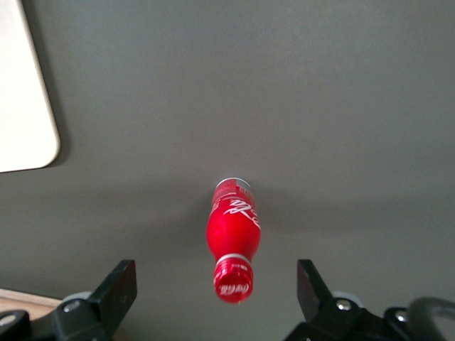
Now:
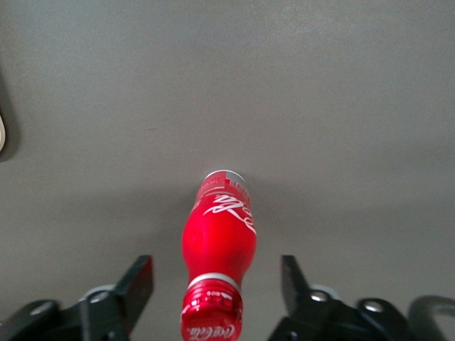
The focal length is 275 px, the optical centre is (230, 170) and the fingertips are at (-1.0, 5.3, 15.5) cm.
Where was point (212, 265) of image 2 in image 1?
[232, 249]
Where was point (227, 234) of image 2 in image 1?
[241, 229]
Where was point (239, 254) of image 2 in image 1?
[249, 242]
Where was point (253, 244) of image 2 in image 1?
[258, 235]
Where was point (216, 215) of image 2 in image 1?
[232, 215]
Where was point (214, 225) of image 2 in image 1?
[231, 222]
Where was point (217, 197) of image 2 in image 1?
[231, 201]
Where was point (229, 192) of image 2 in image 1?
[240, 197]
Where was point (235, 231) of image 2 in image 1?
[246, 226]
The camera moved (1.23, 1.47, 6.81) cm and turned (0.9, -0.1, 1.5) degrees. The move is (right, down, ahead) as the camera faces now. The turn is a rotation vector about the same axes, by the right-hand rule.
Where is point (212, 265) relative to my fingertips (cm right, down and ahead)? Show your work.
Same point in image 1: (232, 249)
Lens distortion: small
Without the rotation = (232, 249) rotated by (-0.9, 0.1, -1.5) degrees = (235, 254)
Disparity in x = 235 - 212 = 23 px
Pixels from centre = 235 - 230 = 5 px
Depth = (focal length · move right - pixels from centre · move ahead) / disparity = (275 · 1.23 - 5 · 6.81) / 23 = (338.25 - 34.05) / 23 = 304.2 / 23 = 13.2 cm
Right of the camera = (x - centre x) · depth / focal length = (212 - 230) · 13.2 / 275 = -0.9 cm
Down from the camera = (y - centre y) · depth / focal length = (265 - 170) · 13.2 / 275 = 4.6 cm
Offset = (right, down, depth) - fingertips = (-0.9, 4.6, 13.2) - (-1.0, 5.3, 15.5) = (0.1, -0.7, -2.3) cm
Between the fingers? maybe
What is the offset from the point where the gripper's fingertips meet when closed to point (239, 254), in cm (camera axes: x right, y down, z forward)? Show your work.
Same point in image 1: (249, 242)
Lens distortion: small, but the point shifts too little to triangulate reliably
Depth by eye ≈ 14.2 cm
Right of the camera = (x - centre x) · depth / focal length = (239 - 230) · 14.2 / 275 = 0.5 cm
Down from the camera = (y - centre y) · depth / focal length = (254 - 170) · 14.2 / 275 = 4.3 cm
Offset = (right, down, depth) - fingertips = (0.5, 4.3, 14.2) - (-1.0, 5.3, 15.5) = (1.5, -1.0, -1.3) cm
Between the fingers? maybe
